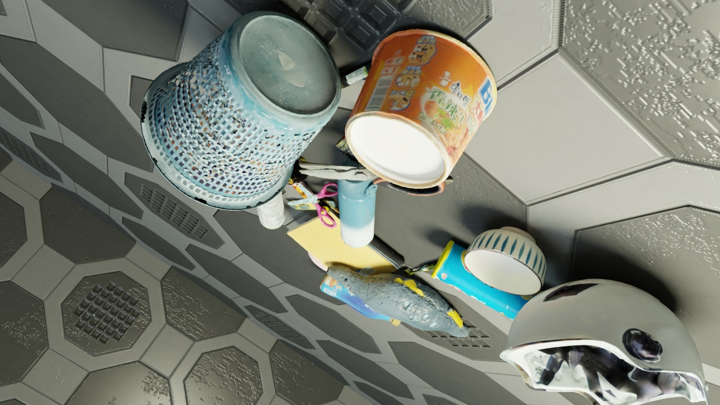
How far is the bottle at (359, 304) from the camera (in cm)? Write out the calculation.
Opposite edges: (324, 278), (397, 325)
Physical size across the line of sight ≈ 21.9 cm
Size in the image = √((397 − 324)² + (325 − 278)²) = 87 px
Focal length ≈ 520 px
Depth = focal length × physical size ÷ size in the image = 520 × 21.9 ÷ 87 = 130.9 cm
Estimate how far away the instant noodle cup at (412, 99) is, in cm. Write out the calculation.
Opposite edges: (448, 35), (390, 183)
Physical size across the line of sight ≈ 17.4 cm
Size in the image = √((448 − 390)² + (183 − 35)²) = 159 px
Depth = focal length × physical size ÷ size in the image = 520 × 17.4 ÷ 159 = 56.9 cm
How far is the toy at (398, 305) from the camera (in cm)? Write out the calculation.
Opposite edges: (327, 274), (463, 320)
Physical size across the line of sight ≈ 30.5 cm
Size in the image = √((463 − 327)² + (320 − 274)²) = 144 px
Depth = focal length × physical size ÷ size in the image = 520 × 30.5 ÷ 144 = 110.1 cm
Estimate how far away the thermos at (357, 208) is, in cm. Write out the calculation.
Opposite edges: (357, 181), (357, 247)
Physical size across the line of sight ≈ 11.4 cm
Size in the image = 247 − 181 = 66 px
Depth = focal length × physical size ÷ size in the image = 520 × 11.4 ÷ 66 = 89.8 cm
